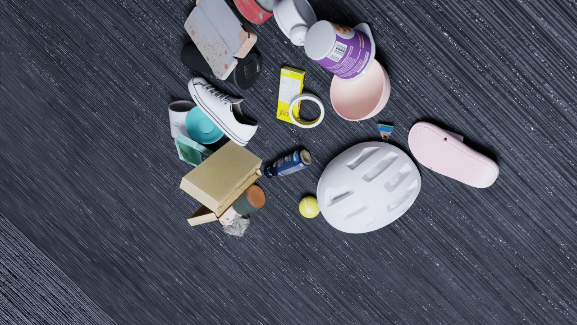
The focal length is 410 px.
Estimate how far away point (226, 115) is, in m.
1.151
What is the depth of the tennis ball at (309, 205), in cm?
124.9
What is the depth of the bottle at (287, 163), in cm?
121.6
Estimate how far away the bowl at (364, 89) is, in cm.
96.5
